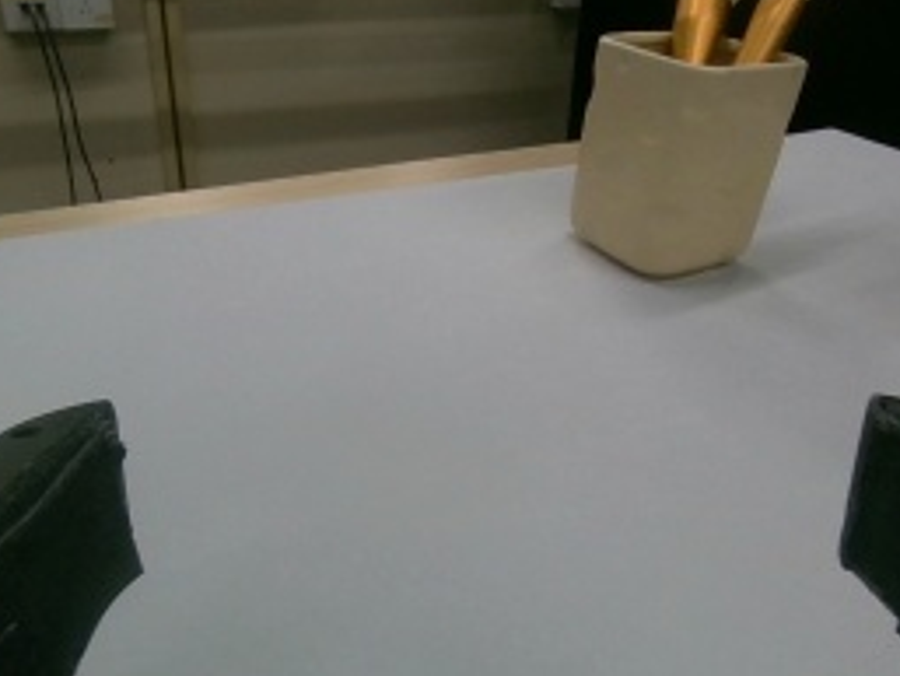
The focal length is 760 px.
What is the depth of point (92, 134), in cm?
138.1
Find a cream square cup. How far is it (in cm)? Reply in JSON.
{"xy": [684, 124], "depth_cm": 35.2}
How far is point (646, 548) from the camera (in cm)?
24.1
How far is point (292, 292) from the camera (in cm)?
36.9
